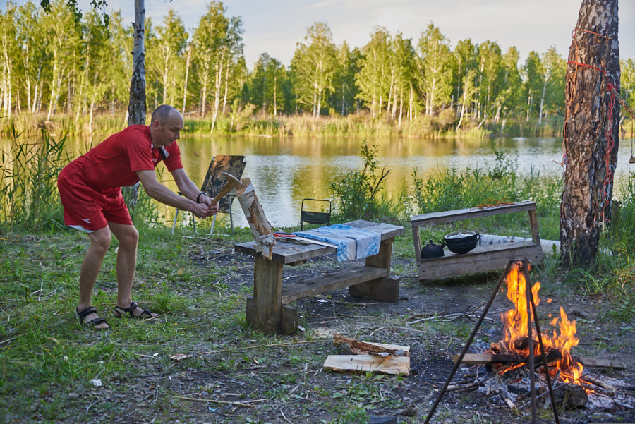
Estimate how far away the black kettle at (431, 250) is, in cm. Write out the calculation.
Edge pixels: (420, 250), (443, 250)
Real size ≈ 21.2 cm
Size in the image = 443 - 420 = 23 px
Focal length ≈ 540 px
Distance = focal length · real size / size in the image = 540 · 21.2 / 23 = 497.7 cm
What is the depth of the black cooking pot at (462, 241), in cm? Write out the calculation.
Edge pixels: (444, 240), (480, 235)
Real size ≈ 32.8 cm
Size in the image = √((480 - 444)² + (240 - 235)²) = 36 px
Distance = focal length · real size / size in the image = 540 · 32.8 / 36 = 492.0 cm
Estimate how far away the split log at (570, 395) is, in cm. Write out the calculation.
Edge pixels: (554, 395), (587, 395)
Real size ≈ 15.7 cm
Size in the image = 587 - 554 = 33 px
Distance = focal length · real size / size in the image = 540 · 15.7 / 33 = 256.9 cm
